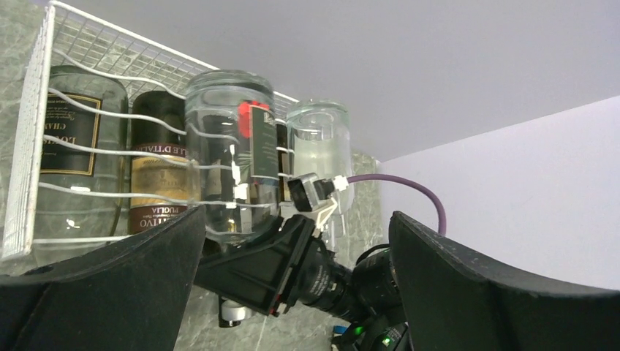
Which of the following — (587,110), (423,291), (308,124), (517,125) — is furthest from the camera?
(517,125)

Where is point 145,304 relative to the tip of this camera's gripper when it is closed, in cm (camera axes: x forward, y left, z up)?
(-5.5, 4.3, -2.1)

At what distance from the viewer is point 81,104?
0.300 m

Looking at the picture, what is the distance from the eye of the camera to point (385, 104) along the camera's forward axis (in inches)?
24.98

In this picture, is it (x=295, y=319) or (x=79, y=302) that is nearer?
(x=79, y=302)

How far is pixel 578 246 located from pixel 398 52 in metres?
0.526

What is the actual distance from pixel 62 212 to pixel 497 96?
70.4 centimetres

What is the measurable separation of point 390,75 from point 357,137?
253 millimetres

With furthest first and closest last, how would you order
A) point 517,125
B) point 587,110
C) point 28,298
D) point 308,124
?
point 517,125 > point 587,110 > point 308,124 > point 28,298

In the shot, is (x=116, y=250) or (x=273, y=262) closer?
(x=116, y=250)

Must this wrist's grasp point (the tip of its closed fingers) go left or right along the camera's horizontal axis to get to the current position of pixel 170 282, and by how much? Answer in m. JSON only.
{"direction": "left", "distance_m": 0.043}

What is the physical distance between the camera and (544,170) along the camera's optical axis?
2.213ft

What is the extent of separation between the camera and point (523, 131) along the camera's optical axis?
2.348 feet

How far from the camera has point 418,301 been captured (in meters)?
0.110

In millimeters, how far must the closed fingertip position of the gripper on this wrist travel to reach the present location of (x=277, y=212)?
174

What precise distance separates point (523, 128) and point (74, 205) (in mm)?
839

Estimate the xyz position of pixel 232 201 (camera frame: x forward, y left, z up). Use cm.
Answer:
(28.5, 6.9, -2.1)

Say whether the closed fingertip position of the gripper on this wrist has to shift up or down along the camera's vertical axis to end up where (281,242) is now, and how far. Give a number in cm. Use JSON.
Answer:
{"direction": "down", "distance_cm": 4.6}

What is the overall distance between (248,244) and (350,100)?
399 mm

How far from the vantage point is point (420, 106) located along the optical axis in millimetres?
642

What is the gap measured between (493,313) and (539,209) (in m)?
0.750

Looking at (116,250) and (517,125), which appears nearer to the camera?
(116,250)

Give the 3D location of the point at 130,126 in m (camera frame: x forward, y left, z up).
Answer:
(0.375, 0.214, 0.061)

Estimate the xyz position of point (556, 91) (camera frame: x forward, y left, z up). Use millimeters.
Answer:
(594, -470, 165)

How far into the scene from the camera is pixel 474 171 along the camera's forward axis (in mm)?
770

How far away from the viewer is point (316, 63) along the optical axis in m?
0.506

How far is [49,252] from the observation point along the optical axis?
300mm
